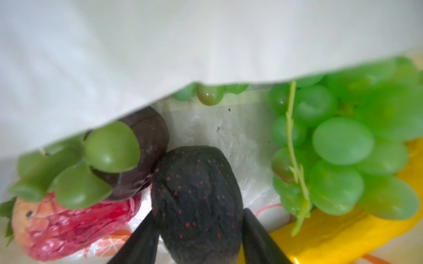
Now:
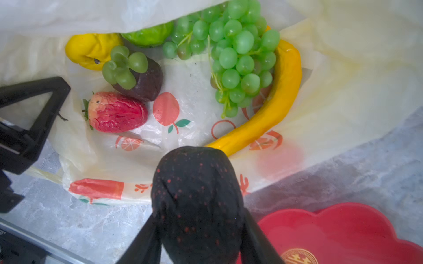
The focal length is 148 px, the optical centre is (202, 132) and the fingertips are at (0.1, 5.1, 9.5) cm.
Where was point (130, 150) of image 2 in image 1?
[111, 254]
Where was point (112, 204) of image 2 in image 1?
out of view
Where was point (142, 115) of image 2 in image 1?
[131, 208]
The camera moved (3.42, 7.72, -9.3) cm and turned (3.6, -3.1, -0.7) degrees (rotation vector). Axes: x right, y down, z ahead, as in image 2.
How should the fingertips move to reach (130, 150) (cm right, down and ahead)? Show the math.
Same point in image 1: (111, 254)
Lens distortion: small
Corrected for the turn = (111, 254) rotated by (-3.6, 3.1, 0.7) degrees = (116, 265)
Shift in y = 265 − 150 = 115 px
Pixels from centre = 265 − 132 = 133 px
Depth = (focal length × move down − pixels from centre × move ahead) ÷ shift = (148 × 7.72 − 133 × (-9.3)) ÷ 115 = (1142.56 − (-1236.9)) ÷ 115 = 2379.46 ÷ 115 = 20.7 cm
Right of the camera ≈ -10.1 cm
Down from the camera ≈ 2.3 cm
Offset = (right, down, depth) − fingertips = (-10.1, 2.3, 20.7) − (0.1, 5.1, 9.5) = (-10.2, -2.8, 11.2) cm
Is that point where the fingertips would close? no
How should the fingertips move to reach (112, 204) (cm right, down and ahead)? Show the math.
Same point in image 1: out of view, so can't triangulate
Depth by eye ≈ 17.0 cm
Right of the camera ≈ -10.3 cm
Down from the camera ≈ 7.8 cm
Offset = (right, down, depth) − fingertips = (-10.3, 7.8, 17.0) − (0.1, 5.1, 9.5) = (-10.4, 2.7, 7.5) cm
Is that point where the fingertips would close? no
